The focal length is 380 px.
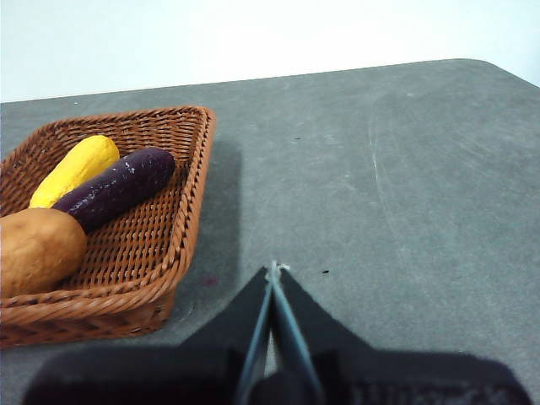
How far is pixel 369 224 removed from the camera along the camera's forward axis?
1.093ft

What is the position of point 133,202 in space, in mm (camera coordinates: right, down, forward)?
(-132, 2, 353)

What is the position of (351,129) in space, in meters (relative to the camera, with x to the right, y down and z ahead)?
(0.097, -0.094, 0.496)

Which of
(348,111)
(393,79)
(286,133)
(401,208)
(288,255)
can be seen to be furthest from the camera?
(393,79)

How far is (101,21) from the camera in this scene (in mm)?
629

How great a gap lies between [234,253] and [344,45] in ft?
1.701

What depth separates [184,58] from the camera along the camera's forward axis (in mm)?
680

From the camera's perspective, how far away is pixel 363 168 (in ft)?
1.357

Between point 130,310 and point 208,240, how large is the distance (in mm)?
115

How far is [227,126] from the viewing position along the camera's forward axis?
0.535 meters

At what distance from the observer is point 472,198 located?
0.353 meters

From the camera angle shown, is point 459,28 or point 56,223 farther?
point 459,28

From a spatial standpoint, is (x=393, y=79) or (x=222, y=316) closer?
(x=222, y=316)

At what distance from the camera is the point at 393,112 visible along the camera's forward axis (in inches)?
20.86

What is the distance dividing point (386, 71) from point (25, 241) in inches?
24.84

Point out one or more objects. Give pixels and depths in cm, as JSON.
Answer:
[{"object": "basket", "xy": [181, 228], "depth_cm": 24.6}, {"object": "potato", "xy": [35, 251], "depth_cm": 24.6}]

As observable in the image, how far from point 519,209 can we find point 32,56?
757 millimetres

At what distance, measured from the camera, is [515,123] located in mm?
472
